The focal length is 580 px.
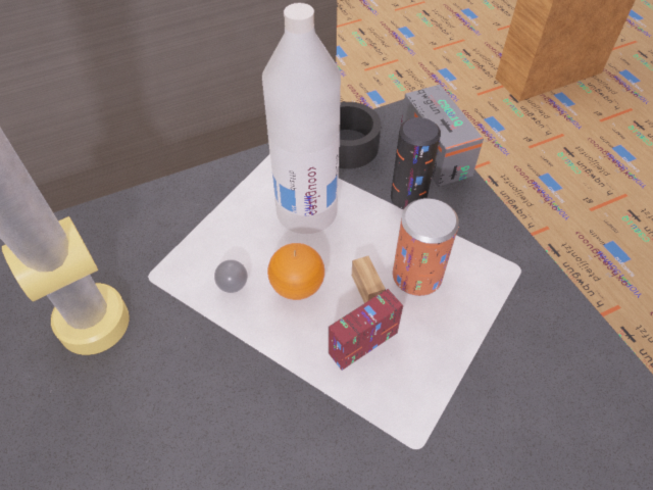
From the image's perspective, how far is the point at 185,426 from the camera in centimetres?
64.7

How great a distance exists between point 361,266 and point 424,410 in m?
0.189

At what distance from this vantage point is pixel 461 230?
0.813m

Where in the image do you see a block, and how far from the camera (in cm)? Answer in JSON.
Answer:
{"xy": [366, 279], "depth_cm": 72.2}

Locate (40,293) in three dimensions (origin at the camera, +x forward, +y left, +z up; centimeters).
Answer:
(58.8, 29.2, -4.9)

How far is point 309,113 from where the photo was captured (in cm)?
63.6

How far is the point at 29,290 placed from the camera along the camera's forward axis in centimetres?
57.6

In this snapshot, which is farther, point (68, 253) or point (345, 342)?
point (345, 342)

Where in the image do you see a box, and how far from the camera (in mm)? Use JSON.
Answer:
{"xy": [364, 329], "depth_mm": 643}

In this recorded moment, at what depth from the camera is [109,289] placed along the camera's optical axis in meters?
0.713

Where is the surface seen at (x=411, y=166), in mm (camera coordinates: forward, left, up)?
(759, -112, 102)

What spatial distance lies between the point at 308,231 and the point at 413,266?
174 millimetres

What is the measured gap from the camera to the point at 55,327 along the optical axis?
682 mm

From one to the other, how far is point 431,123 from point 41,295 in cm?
50.1

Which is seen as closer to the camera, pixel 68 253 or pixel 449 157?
pixel 68 253

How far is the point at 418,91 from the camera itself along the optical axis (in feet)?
2.866

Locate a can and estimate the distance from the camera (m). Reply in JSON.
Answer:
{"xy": [414, 160], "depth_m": 0.749}

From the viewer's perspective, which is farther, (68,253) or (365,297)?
(365,297)

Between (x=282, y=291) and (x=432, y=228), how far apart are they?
0.644 feet

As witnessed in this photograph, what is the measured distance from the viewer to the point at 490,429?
64.6 centimetres
